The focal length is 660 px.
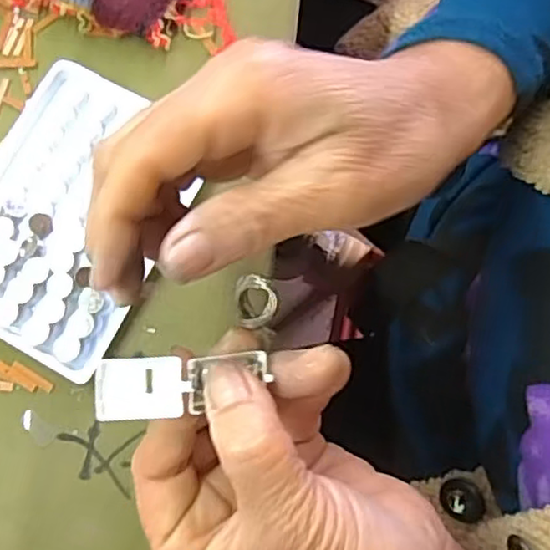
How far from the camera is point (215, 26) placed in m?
0.325

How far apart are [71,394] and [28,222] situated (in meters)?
0.082

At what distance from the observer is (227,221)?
0.191 meters

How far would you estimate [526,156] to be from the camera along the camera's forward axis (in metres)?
0.280

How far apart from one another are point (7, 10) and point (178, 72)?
0.096 metres

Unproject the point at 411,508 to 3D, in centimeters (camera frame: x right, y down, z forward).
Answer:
(4.5, 7.8, 22.9)

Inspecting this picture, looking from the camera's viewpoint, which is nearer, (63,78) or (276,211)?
(276,211)

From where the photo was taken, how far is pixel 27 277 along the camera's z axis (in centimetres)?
28.8

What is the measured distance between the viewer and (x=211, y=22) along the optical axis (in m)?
0.326

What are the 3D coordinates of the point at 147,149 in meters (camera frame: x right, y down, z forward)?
(-0.037, -0.036, 0.184)

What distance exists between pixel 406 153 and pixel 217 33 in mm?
161

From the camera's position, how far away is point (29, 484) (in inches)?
11.02

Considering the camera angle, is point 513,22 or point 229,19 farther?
point 229,19

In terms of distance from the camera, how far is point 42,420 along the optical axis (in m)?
0.284

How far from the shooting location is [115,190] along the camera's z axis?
18.8 centimetres

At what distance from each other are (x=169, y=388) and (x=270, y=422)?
0.037 metres

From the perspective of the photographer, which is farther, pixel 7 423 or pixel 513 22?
pixel 7 423

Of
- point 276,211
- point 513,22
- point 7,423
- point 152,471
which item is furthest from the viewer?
point 7,423

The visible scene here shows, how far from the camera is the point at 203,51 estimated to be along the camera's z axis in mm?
325

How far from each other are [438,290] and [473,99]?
0.183 metres

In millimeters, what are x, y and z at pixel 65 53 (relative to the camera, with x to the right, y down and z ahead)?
(-106, -112, 322)

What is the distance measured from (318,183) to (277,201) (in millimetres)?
13

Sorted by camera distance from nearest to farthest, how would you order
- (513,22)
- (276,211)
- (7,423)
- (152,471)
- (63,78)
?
1. (276,211)
2. (152,471)
3. (513,22)
4. (7,423)
5. (63,78)
